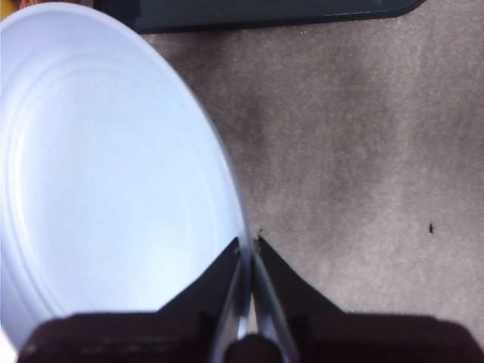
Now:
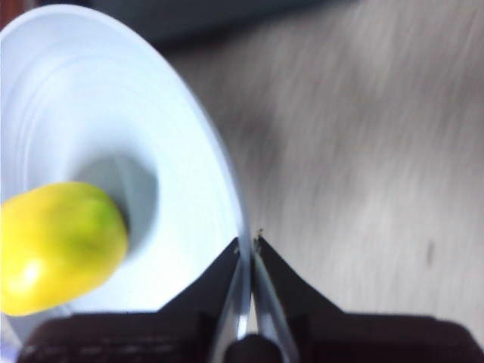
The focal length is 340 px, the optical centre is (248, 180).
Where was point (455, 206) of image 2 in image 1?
[455, 196]
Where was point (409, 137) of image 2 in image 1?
[424, 134]
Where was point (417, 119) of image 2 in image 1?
[433, 119]
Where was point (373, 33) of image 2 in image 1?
[406, 44]
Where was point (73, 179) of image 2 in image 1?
hidden
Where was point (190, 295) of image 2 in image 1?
on the gripper
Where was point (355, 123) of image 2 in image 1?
[379, 117]
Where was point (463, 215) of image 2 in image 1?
[461, 205]
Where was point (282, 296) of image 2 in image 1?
on the gripper
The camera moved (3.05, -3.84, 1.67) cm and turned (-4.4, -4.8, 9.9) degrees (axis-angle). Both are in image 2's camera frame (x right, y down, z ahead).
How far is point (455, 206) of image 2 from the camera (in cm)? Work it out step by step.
Same point in image 1: (455, 196)
Lens distortion: small
Corrected for the turn = (455, 196) rotated by (4.4, 4.8, -9.9) degrees = (494, 130)
Parallax in y = 130 - 206 = -76 px
Pixels from centre = 130 - 180 = -50 px
Depth = (focal length * move down - pixels from centre * move ahead) / parallax = (340 * (-3.84) - (-50) * 1.67) / (-76) = (-1305.6 - (-83.5)) / (-76) = -1222.1 / (-76) = 16.1 cm
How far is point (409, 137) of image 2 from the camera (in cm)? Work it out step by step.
Same point in image 1: (424, 134)
Lens distortion: small
Corrected for the turn = (424, 134) rotated by (4.4, 4.8, -9.9) degrees = (451, 70)
Parallax in y = 70 - 137 = -67 px
Pixels from centre = 70 - 180 = -110 px
Depth = (focal length * move down - pixels from centre * move ahead) / parallax = (340 * (-3.84) - (-110) * 1.67) / (-67) = (-1305.6 - (-183.7)) / (-67) = -1121.9 / (-67) = 16.7 cm
